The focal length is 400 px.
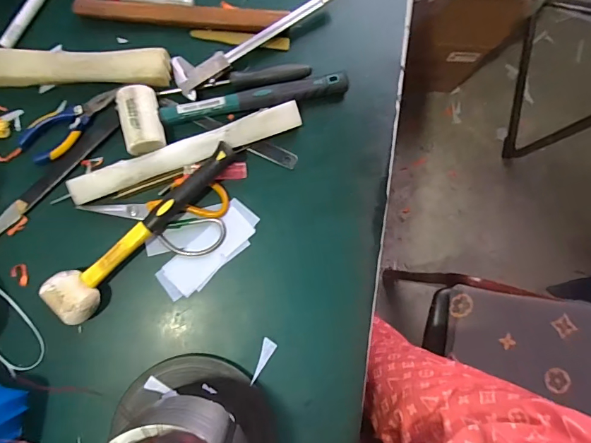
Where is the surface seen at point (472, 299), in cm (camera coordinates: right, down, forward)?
(33.7, 15.1, 77.7)

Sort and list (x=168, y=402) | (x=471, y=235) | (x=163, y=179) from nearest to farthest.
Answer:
(x=168, y=402) → (x=163, y=179) → (x=471, y=235)

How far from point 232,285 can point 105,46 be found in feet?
1.182

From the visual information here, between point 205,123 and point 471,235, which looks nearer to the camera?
point 205,123

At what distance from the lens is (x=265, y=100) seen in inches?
19.99

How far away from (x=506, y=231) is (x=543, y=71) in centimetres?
54.3

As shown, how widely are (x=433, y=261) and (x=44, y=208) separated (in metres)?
1.109

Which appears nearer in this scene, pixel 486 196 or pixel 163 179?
pixel 163 179

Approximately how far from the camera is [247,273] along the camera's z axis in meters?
0.500

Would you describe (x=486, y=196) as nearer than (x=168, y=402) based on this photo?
No

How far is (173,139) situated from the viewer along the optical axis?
1.654 feet

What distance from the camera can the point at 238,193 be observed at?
1.665ft

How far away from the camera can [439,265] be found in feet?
4.235

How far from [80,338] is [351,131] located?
44.1 centimetres

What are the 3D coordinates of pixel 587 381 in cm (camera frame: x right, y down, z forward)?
(54.0, 29.8, 76.1)

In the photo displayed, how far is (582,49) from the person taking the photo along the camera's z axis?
1.365 metres

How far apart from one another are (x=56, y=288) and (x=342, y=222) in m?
0.353

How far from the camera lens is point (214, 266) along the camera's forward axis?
1.633 feet

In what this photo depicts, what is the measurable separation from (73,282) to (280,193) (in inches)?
10.81

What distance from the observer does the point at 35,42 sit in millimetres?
522

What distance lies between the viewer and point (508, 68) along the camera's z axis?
4.465ft

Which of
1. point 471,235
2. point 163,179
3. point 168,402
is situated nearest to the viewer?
point 168,402

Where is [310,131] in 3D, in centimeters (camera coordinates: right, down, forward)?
(1.8, -11.6, 52.5)
